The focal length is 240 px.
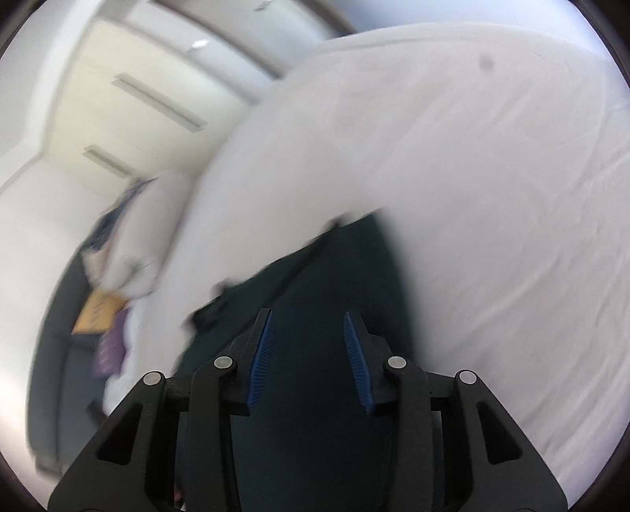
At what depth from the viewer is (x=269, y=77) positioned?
6.223ft

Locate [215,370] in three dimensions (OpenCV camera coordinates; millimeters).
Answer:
(-32, 35, 69)

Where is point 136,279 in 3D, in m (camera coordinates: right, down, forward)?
(-0.931, 0.087, 1.027)

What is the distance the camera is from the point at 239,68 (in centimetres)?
170.3

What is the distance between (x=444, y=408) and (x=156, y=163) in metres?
2.678

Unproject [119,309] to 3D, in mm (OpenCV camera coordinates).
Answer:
(-1226, 296, 1152)

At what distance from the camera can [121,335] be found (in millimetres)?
1040

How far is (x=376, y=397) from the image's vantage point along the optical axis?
0.064 meters

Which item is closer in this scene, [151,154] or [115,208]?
[115,208]

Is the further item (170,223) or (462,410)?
(170,223)

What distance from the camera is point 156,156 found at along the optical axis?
6.153 feet

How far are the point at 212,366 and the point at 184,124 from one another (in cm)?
241.5

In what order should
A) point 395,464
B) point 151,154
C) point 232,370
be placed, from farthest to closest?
1. point 151,154
2. point 232,370
3. point 395,464

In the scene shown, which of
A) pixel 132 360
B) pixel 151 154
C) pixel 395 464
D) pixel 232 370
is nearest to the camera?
pixel 395 464

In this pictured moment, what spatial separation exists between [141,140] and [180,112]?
501mm

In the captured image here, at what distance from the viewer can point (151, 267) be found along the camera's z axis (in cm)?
97.8

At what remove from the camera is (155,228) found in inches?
40.27

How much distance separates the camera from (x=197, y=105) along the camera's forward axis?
1659 millimetres

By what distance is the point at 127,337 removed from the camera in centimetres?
102.6

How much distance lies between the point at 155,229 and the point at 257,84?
5.836 feet

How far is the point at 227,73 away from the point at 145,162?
1.192 meters

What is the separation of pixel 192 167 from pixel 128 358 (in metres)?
1.841

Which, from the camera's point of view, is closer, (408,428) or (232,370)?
(408,428)
